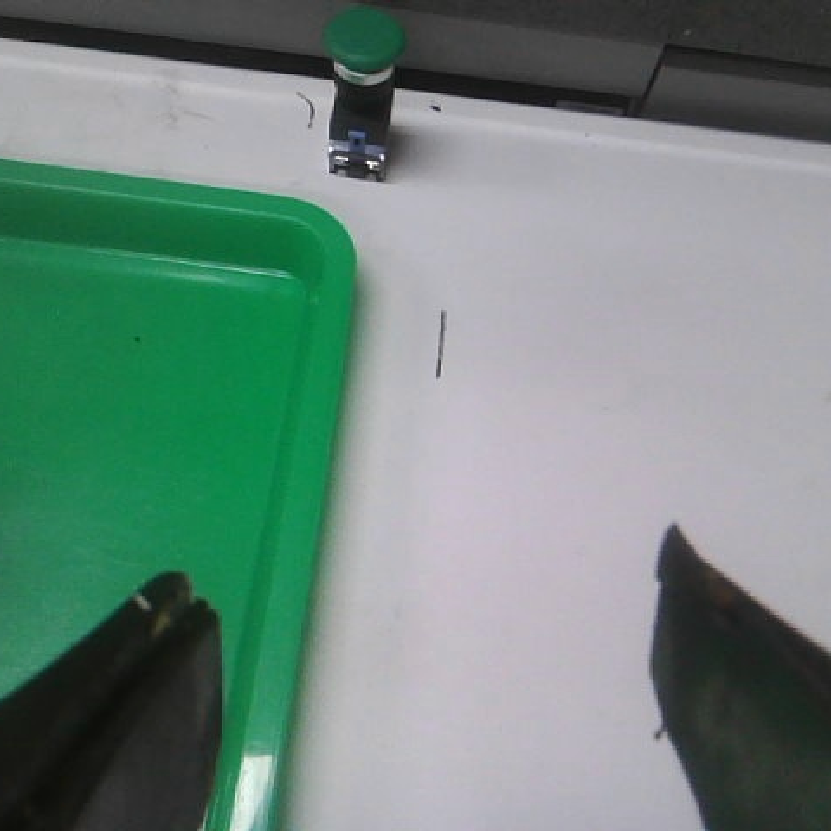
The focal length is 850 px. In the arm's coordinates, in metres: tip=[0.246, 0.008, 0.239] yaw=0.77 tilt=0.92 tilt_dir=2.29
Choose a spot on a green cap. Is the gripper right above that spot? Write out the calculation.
Green cap: pixel (362, 38)
Spot straight below the gripper: (394, 816)
Error right in the picture ≈ -0.018 m
Error up in the picture ≈ 0.309 m
Picture right, in the arm's axes = (cos(yaw), sin(yaw)) = (cos(0.77), sin(0.77)) = (0.718, 0.696)
Picture up, in the arm's axes = (-sin(yaw), cos(yaw)) = (-0.696, 0.718)
Move = error right × picture right + error up × picture up = -0.018 × (0.718, 0.696) + 0.309 × (-0.696, 0.718) = (-0.228, 0.209) m
Target = tip + move = (0.246, 0.008) + (-0.228, 0.209) = (0.018, 0.217) m
Distance to move = √((-0.228)² + 0.209²) = 0.309 m
Lined up (within 0.02 m)? 0.309 ≥ 0.02, so no
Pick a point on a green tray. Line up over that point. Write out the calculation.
Green tray: pixel (104, 355)
Spot straight below the gripper: (394, 816)
Error right in the picture ≈ -0.129 m
Error up in the picture ≈ 0.183 m
Picture right, in the arm's axes = (cos(yaw), sin(yaw)) = (cos(0.77), sin(0.77)) = (0.718, 0.696)
Picture up, in the arm's axes = (-sin(yaw), cos(yaw)) = (-0.696, 0.718)
Move = error right × picture right + error up × picture up = -0.129 × (0.718, 0.696) + 0.183 × (-0.696, 0.718) = (-0.220, 0.042) m
Target = tip + move = (0.246, 0.008) + (-0.220, 0.042) = (0.026, 0.050) m
Distance to move = √((-0.220)² + 0.042²) = 0.224 m
Lined up before the move (within 0.02 m)? 0.224 ≥ 0.02, so no
